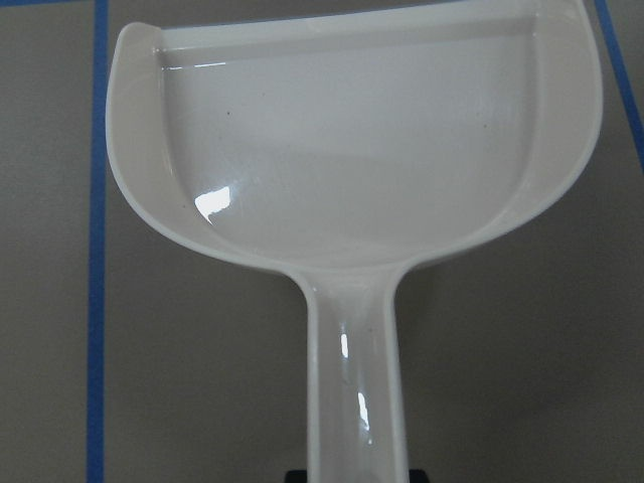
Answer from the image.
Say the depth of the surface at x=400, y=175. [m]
0.267 metres

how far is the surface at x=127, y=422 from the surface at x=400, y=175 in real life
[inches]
8.7 inches

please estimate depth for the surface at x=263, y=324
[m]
0.304 metres

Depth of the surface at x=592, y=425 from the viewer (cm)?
30.0 centimetres

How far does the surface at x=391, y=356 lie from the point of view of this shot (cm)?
16.6 centimetres

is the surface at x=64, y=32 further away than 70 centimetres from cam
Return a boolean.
False

